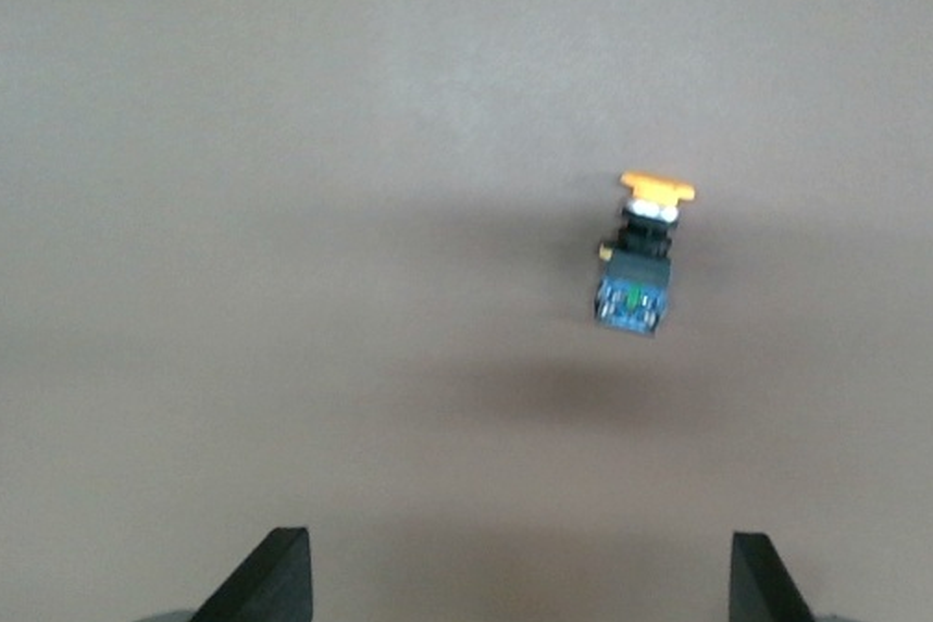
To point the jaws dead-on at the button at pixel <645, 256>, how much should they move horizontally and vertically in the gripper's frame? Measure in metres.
Go 0.049 metres right and 0.053 metres up.
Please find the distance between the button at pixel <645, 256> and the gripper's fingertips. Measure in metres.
0.224 metres from the fingertips.
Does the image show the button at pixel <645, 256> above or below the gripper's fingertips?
In the image, the button at pixel <645, 256> is above the gripper's fingertips.
